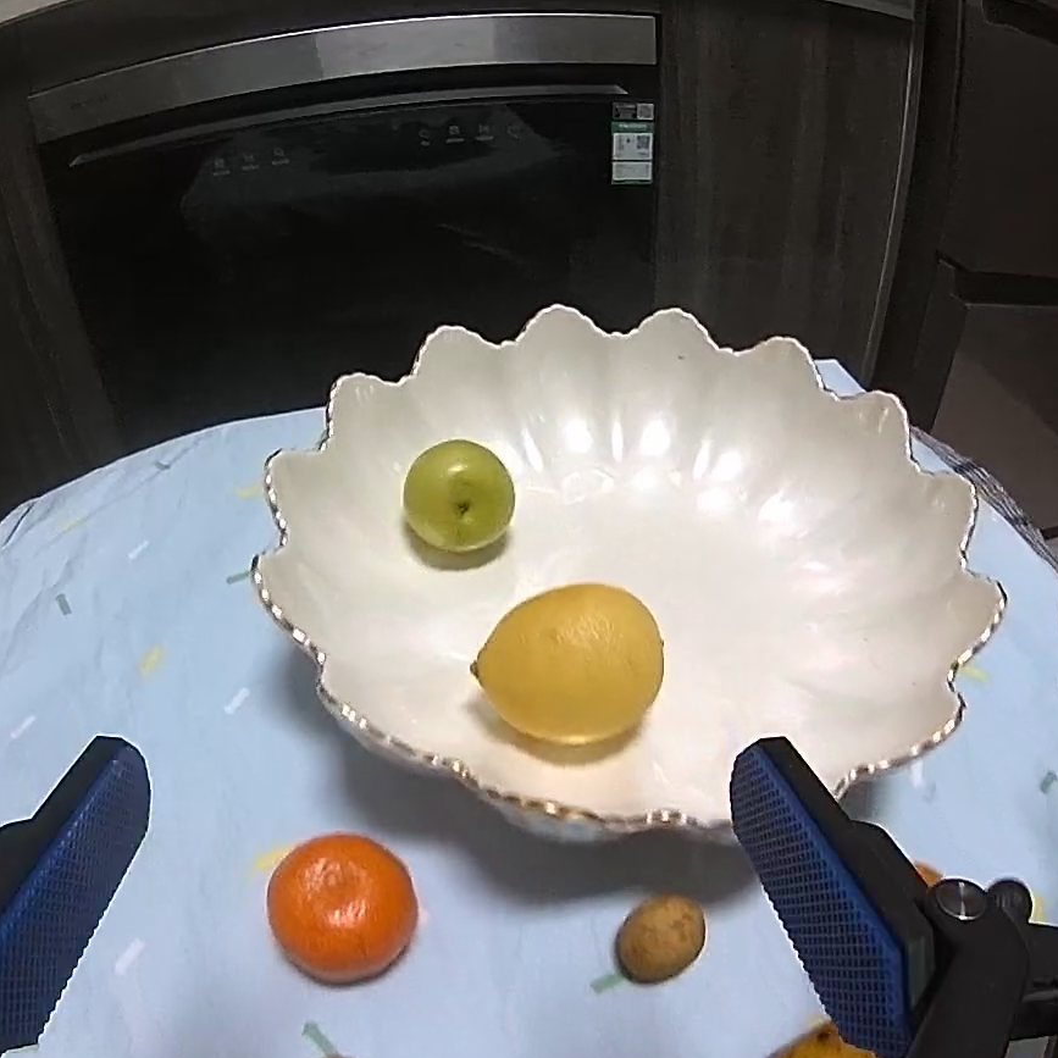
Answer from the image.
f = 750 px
> To grasp the green apple at pixel (458, 496), what opening width is needed in centimetres? Tell me briefly.
Looks like 4.7 centimeters.
> I'm wondering whether the yellow lemon at pixel (572, 666) is less wide than 2.4 centimeters.
No
> For the log: distance between the green apple at pixel (458, 496) and the yellow lemon at pixel (572, 666) in centimetres? Answer in a sentence.
They're about 10.7 centimeters apart.
> What's the depth of the yellow lemon at pixel (572, 666) in this frame in centimetres? Tell me briefly.
22.8 centimeters from the camera.
